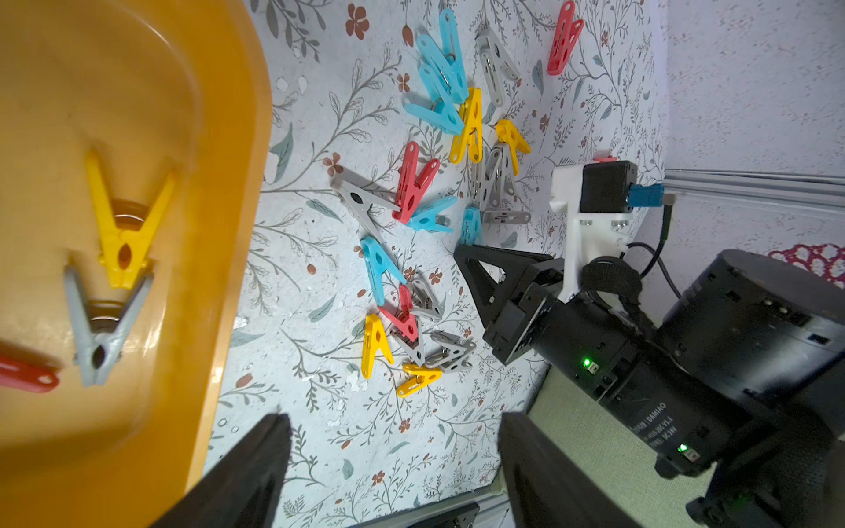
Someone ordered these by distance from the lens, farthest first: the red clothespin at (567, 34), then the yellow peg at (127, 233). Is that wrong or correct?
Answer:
correct
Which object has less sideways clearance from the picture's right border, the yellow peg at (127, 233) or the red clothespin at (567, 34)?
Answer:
the red clothespin
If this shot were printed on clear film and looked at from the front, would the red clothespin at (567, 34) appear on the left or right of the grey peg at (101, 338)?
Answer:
right
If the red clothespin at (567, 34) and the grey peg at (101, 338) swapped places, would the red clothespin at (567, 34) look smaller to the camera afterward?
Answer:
no
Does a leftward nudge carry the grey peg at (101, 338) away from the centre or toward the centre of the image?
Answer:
away from the centre
